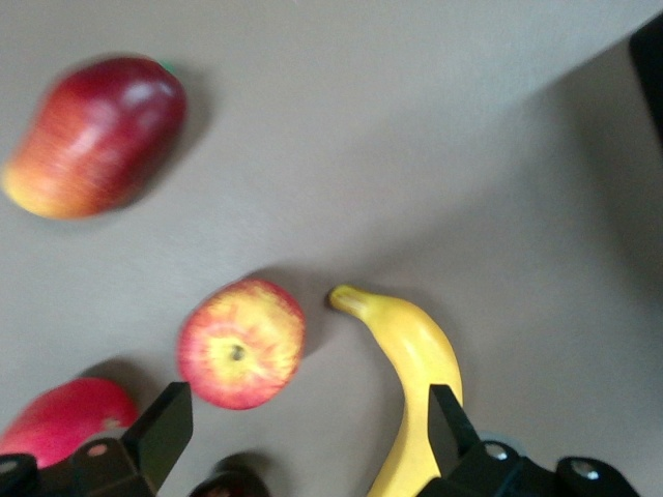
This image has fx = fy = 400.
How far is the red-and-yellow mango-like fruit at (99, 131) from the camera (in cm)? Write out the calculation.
Physical size: about 11.4 cm
Opposite edges: (36, 215), (154, 61)
Apparent size = sqrt((154 - 36)^2 + (215 - 61)^2) = 194 px
Distance = focal length * physical size / apparent size = 400 * 11.4 / 194 = 23.5 cm
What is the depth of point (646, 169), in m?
0.260
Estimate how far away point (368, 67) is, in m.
0.257
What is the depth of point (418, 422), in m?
0.249
